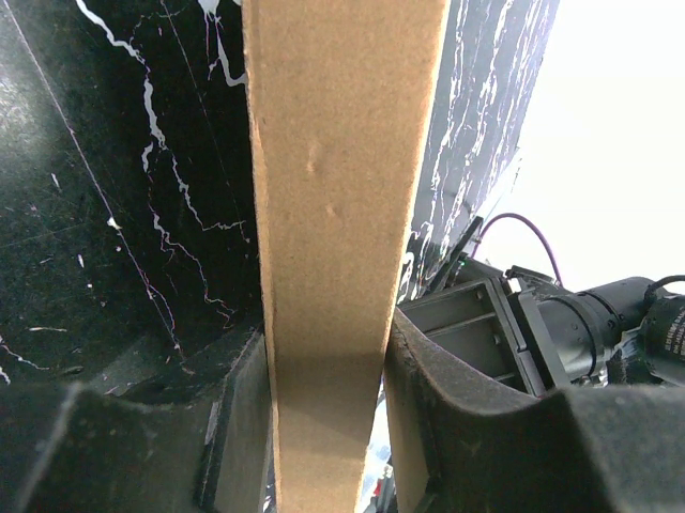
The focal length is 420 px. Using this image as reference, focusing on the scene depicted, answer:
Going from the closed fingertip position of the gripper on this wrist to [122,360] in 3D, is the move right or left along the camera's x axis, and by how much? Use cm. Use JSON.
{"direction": "left", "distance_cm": 6.6}

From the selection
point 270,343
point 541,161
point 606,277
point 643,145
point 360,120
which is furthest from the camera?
point 606,277

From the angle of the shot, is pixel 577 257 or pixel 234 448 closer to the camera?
pixel 234 448

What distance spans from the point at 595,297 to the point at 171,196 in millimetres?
288

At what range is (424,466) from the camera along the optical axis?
0.222ft

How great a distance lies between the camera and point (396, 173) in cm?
8.1

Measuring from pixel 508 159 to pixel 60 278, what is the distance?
651mm

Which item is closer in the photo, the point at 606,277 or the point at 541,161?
the point at 541,161

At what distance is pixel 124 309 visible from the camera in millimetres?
127

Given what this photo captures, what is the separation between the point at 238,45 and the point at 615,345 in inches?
11.35

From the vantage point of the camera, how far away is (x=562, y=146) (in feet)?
2.17

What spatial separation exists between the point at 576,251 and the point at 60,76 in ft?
2.79

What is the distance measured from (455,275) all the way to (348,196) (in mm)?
477

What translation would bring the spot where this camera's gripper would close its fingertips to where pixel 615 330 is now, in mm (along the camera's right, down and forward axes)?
(188, 28, 125)

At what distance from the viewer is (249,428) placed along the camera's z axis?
9.0cm

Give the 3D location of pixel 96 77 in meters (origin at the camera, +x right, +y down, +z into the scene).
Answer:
(-0.054, -0.041, 0.094)

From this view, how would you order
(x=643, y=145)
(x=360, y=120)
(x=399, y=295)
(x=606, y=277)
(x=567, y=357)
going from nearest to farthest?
(x=360, y=120) → (x=567, y=357) → (x=399, y=295) → (x=643, y=145) → (x=606, y=277)

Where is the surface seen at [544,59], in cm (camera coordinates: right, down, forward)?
(28.7, -27.4, 56.8)

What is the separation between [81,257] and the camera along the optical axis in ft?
0.35

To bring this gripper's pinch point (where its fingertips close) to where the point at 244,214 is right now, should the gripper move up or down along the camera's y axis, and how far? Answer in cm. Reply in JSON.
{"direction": "up", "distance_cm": 3.6}

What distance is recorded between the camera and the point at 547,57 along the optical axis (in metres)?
0.58

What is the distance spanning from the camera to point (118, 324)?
4.99 inches

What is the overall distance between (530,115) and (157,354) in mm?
670

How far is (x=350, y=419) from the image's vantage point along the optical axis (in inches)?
5.02

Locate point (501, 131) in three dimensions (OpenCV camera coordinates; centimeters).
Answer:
(20.3, -15.5, 50.8)

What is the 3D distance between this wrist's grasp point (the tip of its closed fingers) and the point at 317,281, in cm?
5.5

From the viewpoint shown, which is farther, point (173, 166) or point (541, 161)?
point (541, 161)
